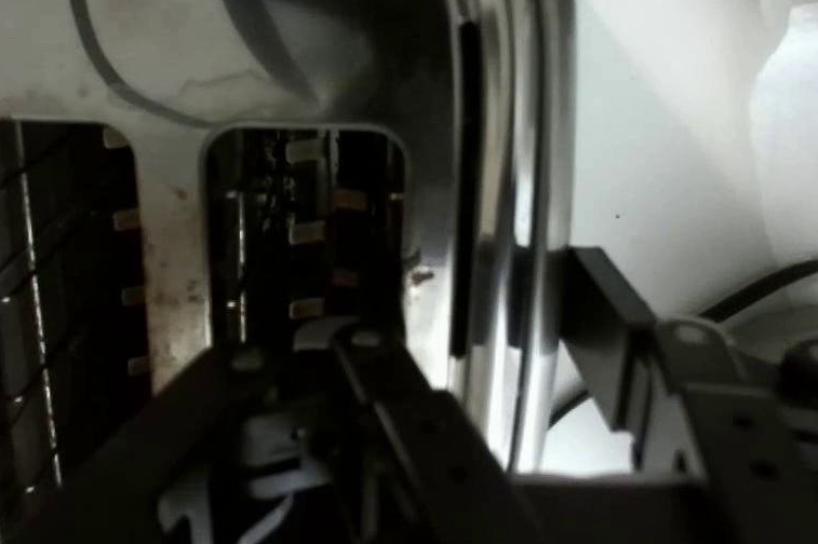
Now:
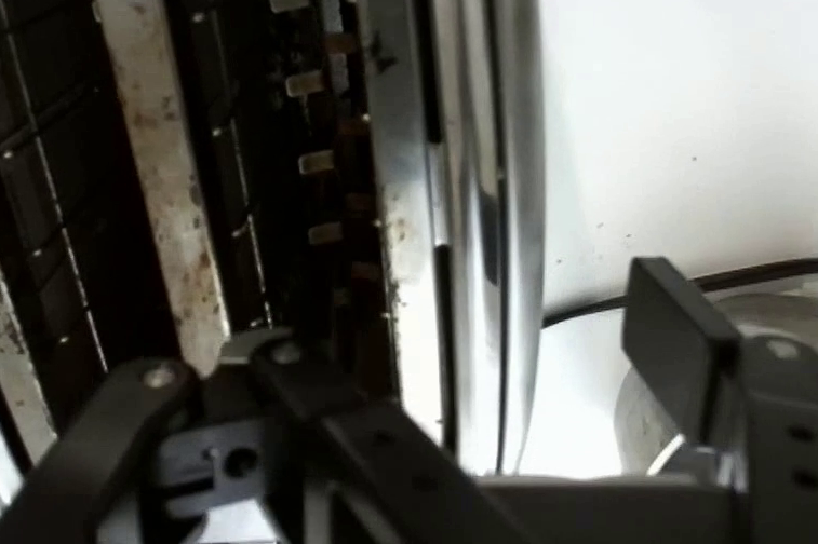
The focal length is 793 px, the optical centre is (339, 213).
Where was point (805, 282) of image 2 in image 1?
[793, 292]
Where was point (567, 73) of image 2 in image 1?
hidden
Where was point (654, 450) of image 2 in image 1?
hidden
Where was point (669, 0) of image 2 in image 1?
hidden
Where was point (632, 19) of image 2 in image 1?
hidden
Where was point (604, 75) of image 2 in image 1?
hidden
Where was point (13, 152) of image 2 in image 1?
moved
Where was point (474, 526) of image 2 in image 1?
on the gripper
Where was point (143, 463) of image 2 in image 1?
on the gripper
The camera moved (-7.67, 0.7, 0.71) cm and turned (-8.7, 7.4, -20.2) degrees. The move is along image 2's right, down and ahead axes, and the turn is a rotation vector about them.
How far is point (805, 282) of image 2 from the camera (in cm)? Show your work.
Same point in image 1: (793, 292)
Lens distortion: small
With the camera's turn undone = (793, 292) rotated by (8.7, -7.4, 20.2) degrees = (631, 296)
Shift in x = 631 - 805 = -174 px
Pixels from centre = 631 - 339 = 292 px
Depth = (focal length * move right - pixels from centre * move ahead) / shift = (793 * (-7.67) - 292 * 0.71) / (-174) = (-6082.31 - 207.32) / (-174) = -6289.63 / (-174) = 36.1 cm
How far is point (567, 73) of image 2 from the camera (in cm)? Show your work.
Same point in image 1: hidden, so can't triangulate
Estimated depth ≈ 33.0 cm
